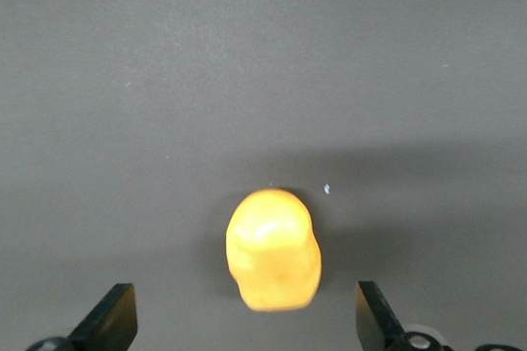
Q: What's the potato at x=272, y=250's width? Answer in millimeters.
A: 57 millimeters.
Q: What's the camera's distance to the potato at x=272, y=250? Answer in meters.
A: 0.218 meters.
